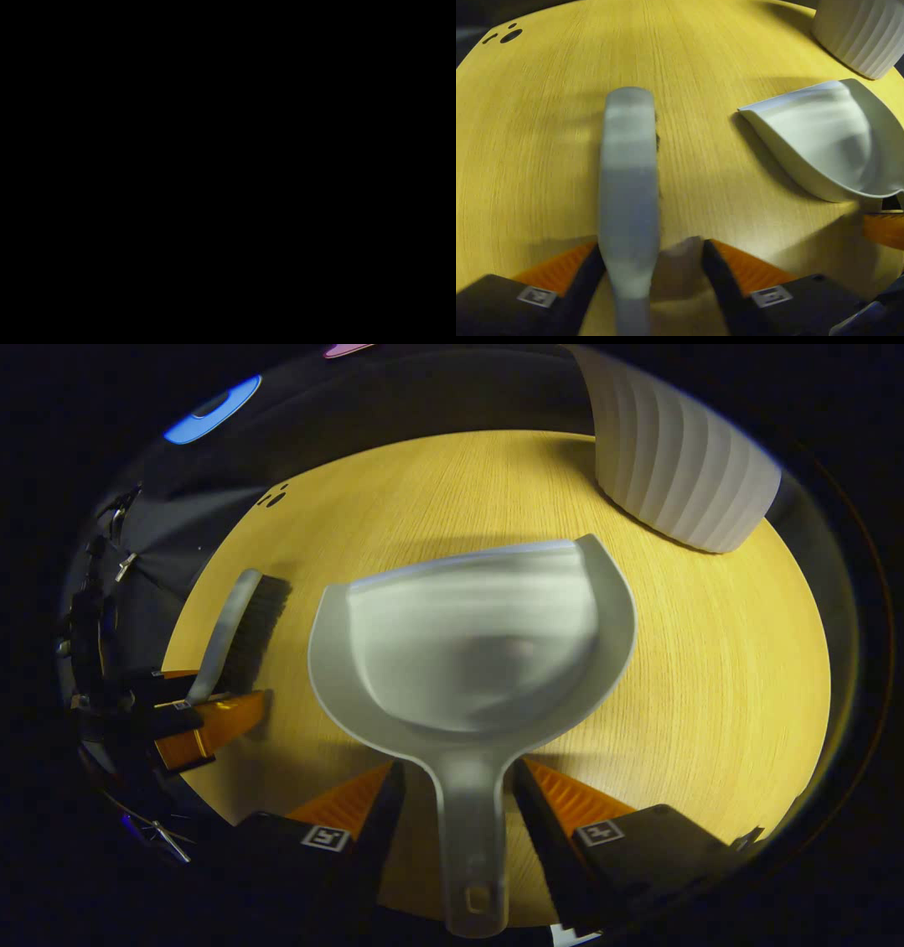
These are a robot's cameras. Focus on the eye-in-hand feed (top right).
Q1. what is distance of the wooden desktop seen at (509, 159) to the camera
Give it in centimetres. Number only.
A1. 18.1

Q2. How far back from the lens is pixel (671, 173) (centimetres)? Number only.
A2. 18.7

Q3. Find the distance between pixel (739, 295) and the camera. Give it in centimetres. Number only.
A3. 7.4

